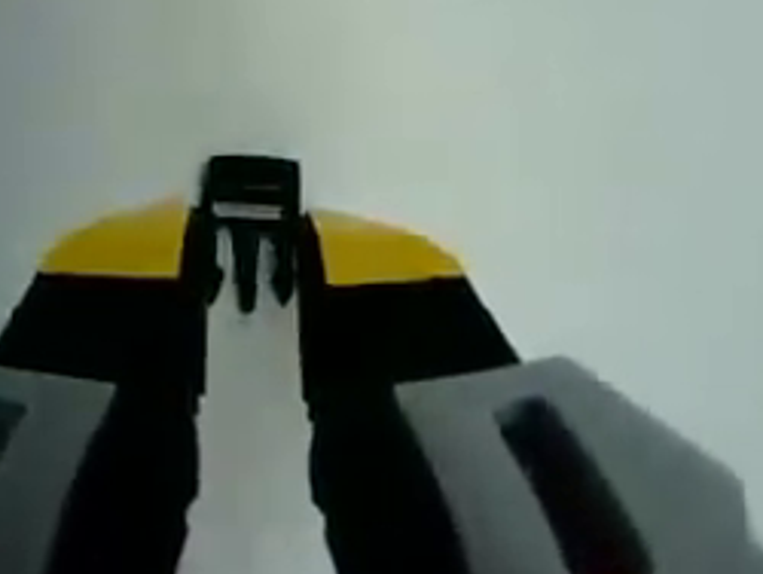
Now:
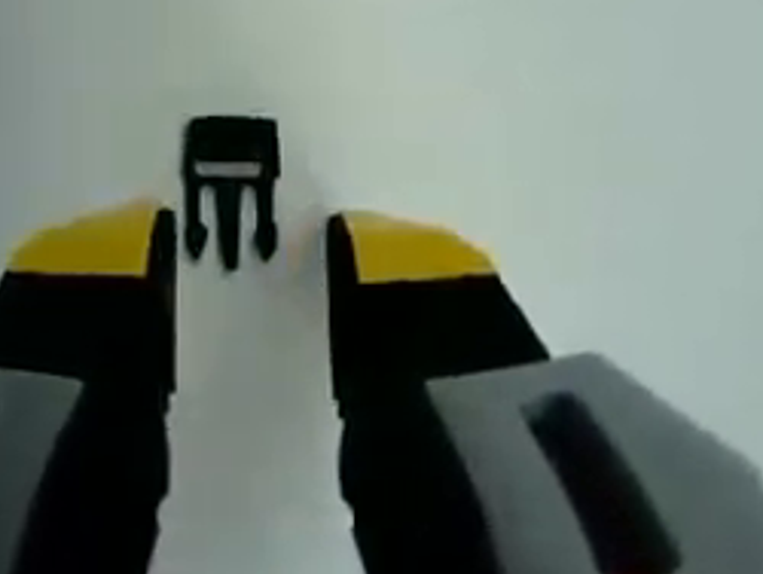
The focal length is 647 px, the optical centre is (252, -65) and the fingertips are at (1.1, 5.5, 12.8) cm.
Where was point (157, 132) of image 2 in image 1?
[181, 138]
